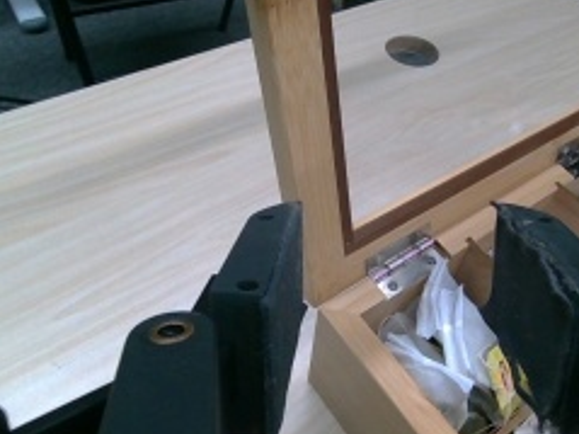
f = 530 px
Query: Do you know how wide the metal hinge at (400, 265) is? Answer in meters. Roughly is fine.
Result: 0.02 meters.
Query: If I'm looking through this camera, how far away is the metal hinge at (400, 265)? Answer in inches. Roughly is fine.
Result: 9 inches.
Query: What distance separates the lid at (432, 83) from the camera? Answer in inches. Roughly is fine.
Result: 8 inches.
